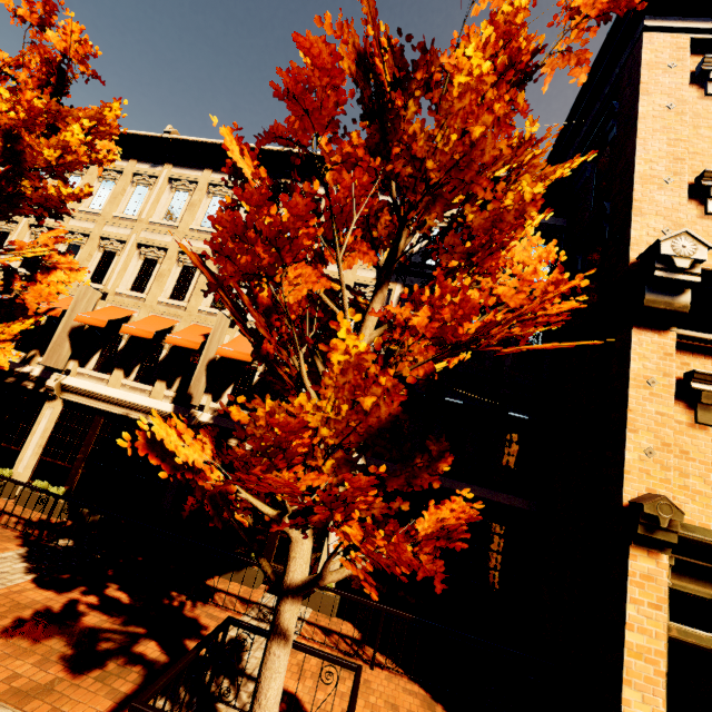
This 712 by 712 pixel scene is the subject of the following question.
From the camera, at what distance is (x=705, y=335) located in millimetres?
5984

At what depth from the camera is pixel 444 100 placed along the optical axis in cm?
408

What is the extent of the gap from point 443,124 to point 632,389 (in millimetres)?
5058

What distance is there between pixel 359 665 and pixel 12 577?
662 centimetres

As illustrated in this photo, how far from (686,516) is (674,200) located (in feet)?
18.1

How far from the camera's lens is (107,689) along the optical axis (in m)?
4.75

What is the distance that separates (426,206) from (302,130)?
187cm

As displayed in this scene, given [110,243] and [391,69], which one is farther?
[110,243]

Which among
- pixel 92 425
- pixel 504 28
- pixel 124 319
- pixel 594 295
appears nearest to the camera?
pixel 504 28

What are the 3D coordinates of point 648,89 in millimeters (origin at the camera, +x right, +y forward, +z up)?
(6069, 7398, 5537)

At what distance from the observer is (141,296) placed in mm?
12500

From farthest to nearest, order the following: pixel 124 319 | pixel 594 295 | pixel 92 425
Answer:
pixel 124 319 → pixel 92 425 → pixel 594 295

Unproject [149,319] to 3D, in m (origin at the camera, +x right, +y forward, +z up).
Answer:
(-6.82, 11.77, 1.19)

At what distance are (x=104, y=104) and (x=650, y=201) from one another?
37.5ft

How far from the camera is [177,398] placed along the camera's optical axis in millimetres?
11312

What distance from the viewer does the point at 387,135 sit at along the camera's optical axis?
173 inches

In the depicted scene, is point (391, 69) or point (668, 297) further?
point (668, 297)

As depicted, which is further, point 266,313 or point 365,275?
point 365,275

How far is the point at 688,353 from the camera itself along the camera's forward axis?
612 centimetres

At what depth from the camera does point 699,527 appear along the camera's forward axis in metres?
5.13

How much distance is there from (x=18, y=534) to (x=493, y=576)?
1149cm

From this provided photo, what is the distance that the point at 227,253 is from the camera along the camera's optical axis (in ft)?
14.3

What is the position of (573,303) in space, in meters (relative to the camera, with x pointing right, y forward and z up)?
(2.49, 4.08, 0.61)
